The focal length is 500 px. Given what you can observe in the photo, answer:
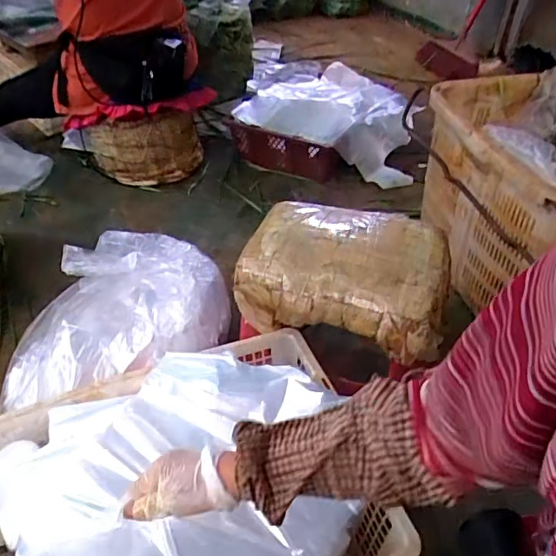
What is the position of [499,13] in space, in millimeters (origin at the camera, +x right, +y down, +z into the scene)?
(958, -1147, 2146)

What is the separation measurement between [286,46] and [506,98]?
1272 mm

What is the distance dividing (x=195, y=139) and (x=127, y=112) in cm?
29.7

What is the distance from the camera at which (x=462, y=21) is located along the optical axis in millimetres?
2113

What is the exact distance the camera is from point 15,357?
77.6 centimetres

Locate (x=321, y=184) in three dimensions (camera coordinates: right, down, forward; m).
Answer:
(0.121, -0.263, 1.392)

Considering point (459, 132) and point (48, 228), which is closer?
point (459, 132)

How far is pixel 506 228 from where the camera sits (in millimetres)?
818

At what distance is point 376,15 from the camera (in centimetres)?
238.0

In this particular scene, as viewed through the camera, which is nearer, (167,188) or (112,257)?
(112,257)

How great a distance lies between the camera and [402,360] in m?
0.67

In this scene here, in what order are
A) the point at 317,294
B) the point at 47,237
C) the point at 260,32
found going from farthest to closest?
1. the point at 260,32
2. the point at 47,237
3. the point at 317,294

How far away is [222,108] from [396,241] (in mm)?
1202

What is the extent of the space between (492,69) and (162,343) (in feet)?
6.66

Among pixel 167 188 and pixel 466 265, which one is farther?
pixel 167 188

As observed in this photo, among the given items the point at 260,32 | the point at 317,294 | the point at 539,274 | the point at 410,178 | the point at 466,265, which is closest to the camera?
the point at 539,274

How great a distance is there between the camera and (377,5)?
236.3 cm

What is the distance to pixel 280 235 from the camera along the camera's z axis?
795mm

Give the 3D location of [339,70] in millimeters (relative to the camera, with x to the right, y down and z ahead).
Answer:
(201, -680, 1624)

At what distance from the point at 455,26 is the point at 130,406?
2087 mm

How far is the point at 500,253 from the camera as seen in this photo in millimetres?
842

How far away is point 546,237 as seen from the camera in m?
0.75

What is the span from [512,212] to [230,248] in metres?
0.69
